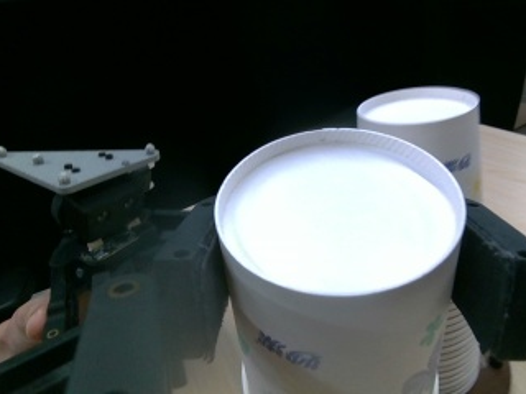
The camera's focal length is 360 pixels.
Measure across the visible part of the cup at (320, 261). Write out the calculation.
Actual size ≈ 4.7 cm
Endpoints: (226, 261), (456, 261)
Size in the image = 456 - 226 = 230 px
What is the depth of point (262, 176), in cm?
9.3
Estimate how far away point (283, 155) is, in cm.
10.1
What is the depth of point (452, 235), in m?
0.077
